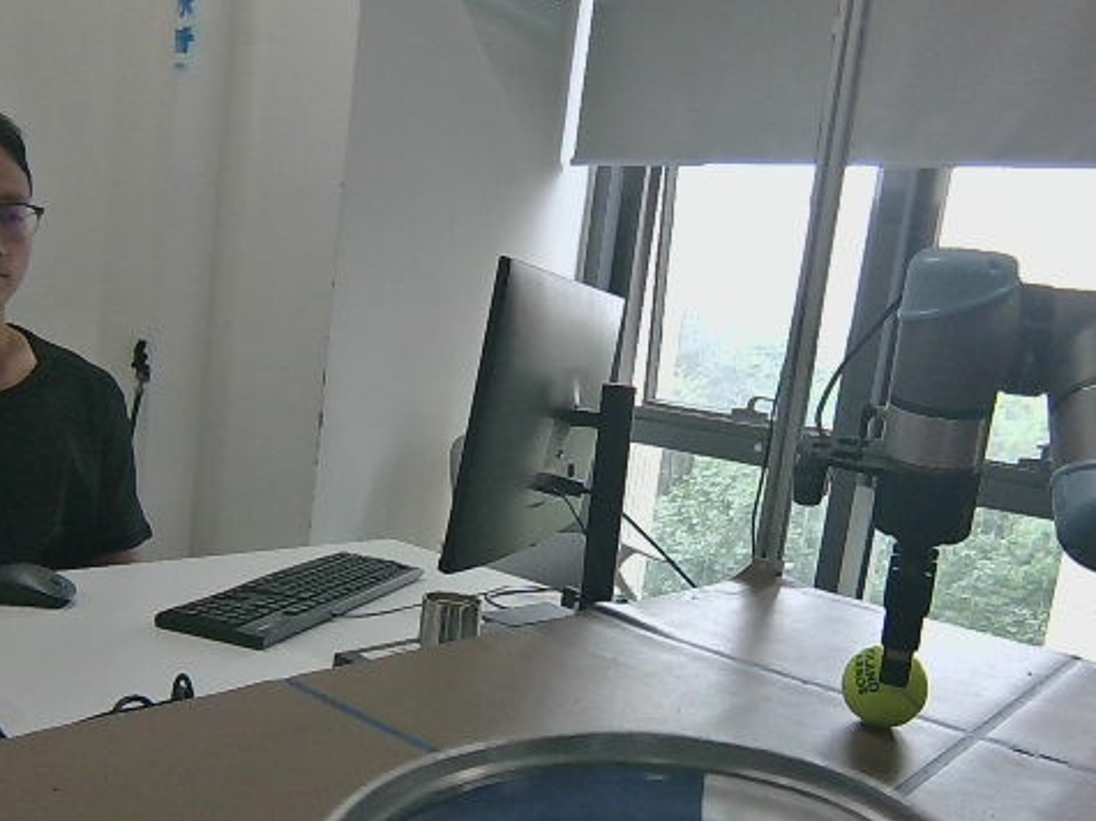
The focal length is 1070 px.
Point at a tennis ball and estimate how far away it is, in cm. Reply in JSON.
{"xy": [882, 704], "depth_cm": 85.6}
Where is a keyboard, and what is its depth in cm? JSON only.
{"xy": [282, 603], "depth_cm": 133.3}
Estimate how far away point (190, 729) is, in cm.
69.6
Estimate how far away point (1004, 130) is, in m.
2.266
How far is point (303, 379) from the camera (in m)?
2.487
